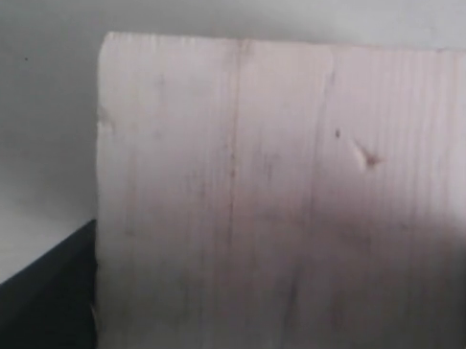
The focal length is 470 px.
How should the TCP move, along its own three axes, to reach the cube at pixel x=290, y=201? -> 0.001 metres right, 0.024 metres up, 0.018 metres back
